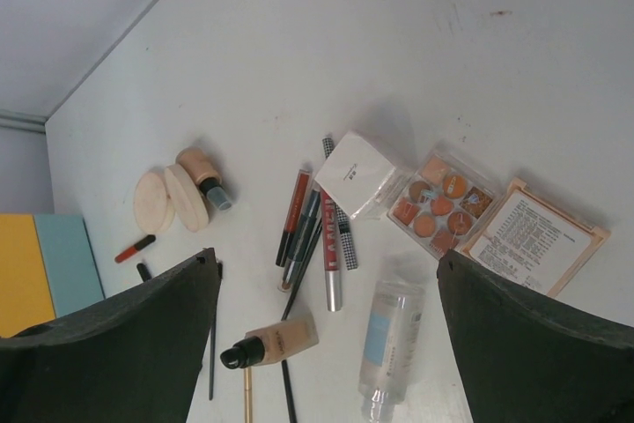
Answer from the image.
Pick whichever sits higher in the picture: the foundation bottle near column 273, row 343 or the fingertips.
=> The fingertips
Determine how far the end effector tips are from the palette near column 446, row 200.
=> 18.1cm
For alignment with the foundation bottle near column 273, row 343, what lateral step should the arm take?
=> Left 5.1cm
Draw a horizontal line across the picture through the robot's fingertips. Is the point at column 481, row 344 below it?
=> Yes
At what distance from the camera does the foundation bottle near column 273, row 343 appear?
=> 33.5cm
